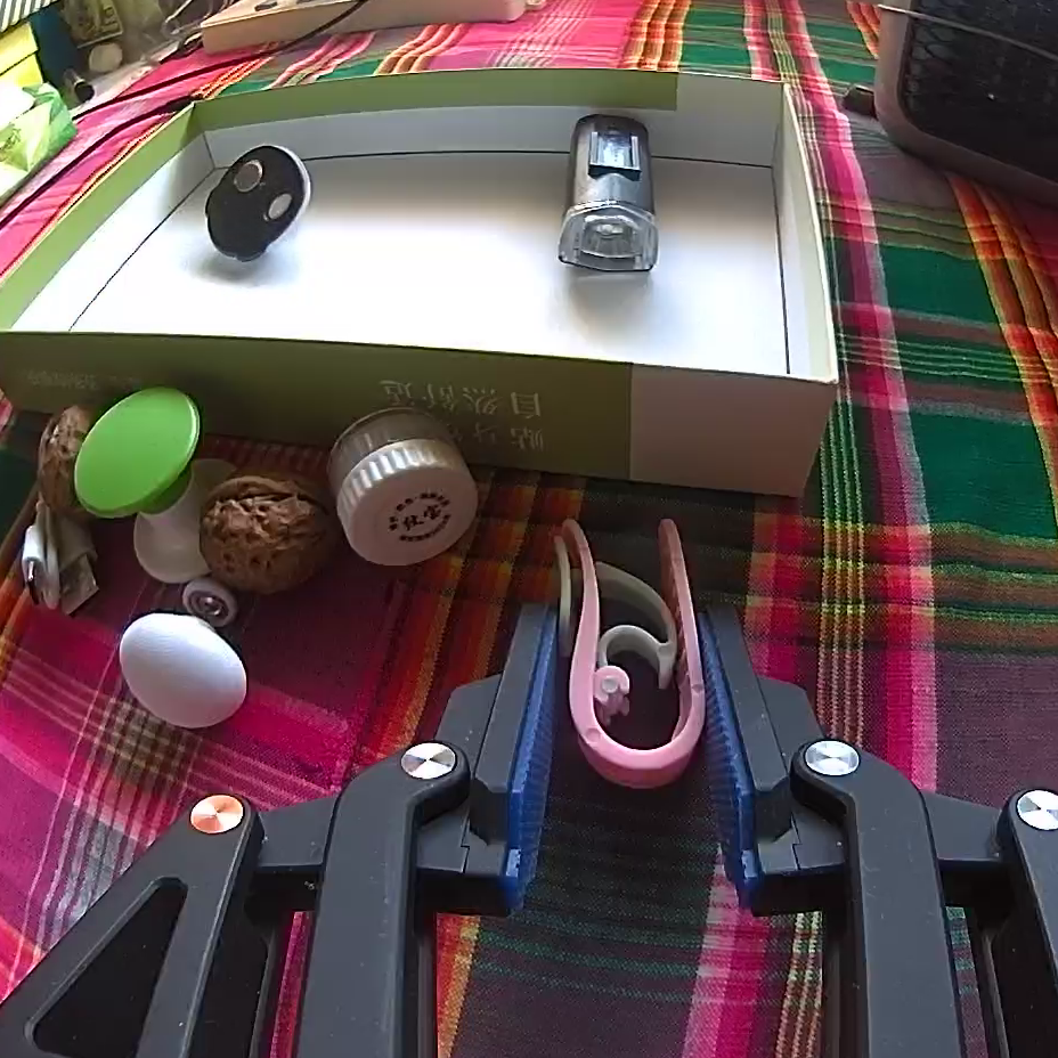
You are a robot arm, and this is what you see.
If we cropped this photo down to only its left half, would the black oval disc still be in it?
Yes
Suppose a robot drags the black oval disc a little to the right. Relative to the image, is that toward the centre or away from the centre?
Toward the centre
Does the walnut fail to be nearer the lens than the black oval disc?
No
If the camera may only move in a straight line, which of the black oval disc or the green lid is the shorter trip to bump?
The green lid
